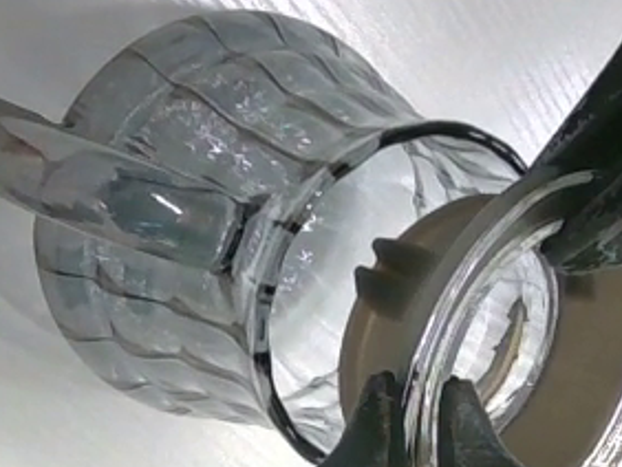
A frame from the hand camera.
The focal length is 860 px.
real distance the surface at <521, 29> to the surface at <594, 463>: 174 mm
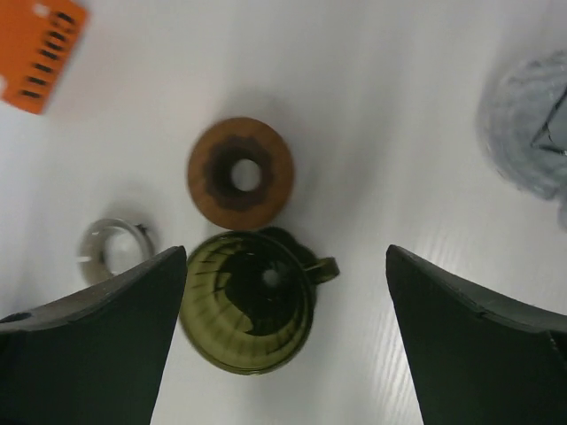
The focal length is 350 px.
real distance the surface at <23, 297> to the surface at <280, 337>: 332 mm
